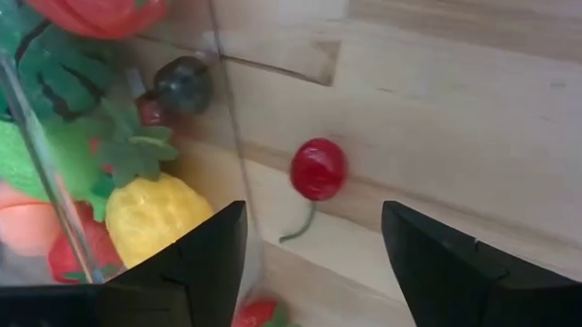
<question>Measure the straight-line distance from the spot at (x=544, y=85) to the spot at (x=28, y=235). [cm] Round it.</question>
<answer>It's about 29 centimetres.</answer>
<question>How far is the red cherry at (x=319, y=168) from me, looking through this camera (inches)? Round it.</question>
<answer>5 inches or so.</answer>
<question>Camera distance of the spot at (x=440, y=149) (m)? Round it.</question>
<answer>Roughly 0.12 metres.</answer>
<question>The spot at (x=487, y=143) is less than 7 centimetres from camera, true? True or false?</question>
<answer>false</answer>
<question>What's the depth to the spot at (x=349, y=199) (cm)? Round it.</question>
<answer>Its depth is about 14 centimetres.</answer>
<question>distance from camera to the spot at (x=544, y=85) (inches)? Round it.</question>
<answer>Approximately 4 inches.</answer>
